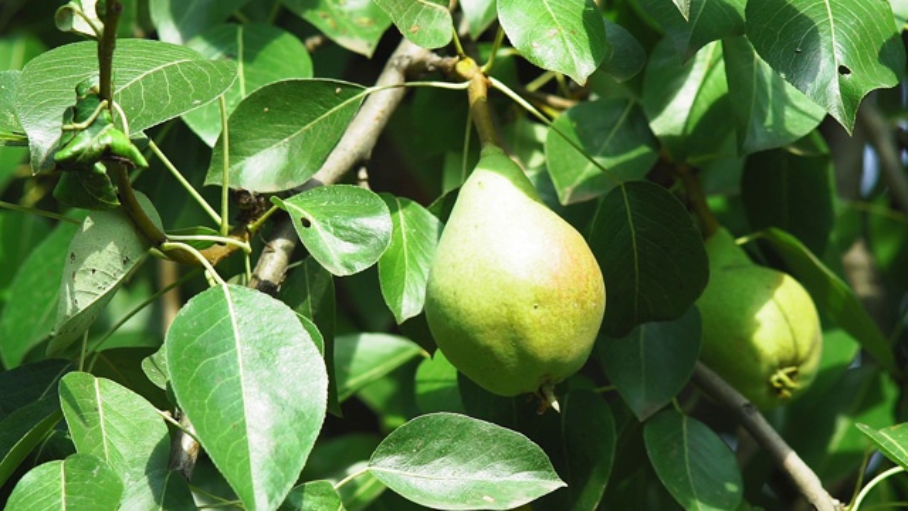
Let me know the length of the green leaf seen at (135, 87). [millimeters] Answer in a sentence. The estimated length of the green leaf seen at (135, 87) is 81 millimeters.
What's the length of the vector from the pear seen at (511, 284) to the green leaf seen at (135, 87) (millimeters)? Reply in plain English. Straight-line distance, the pear seen at (511, 284) to the green leaf seen at (135, 87): 157 millimeters.
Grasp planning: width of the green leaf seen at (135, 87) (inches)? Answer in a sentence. Width-wise, the green leaf seen at (135, 87) comes in at 1.4 inches.
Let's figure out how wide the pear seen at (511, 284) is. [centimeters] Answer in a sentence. To fit around the pear seen at (511, 284), the fingers should spread 6.5 centimeters.
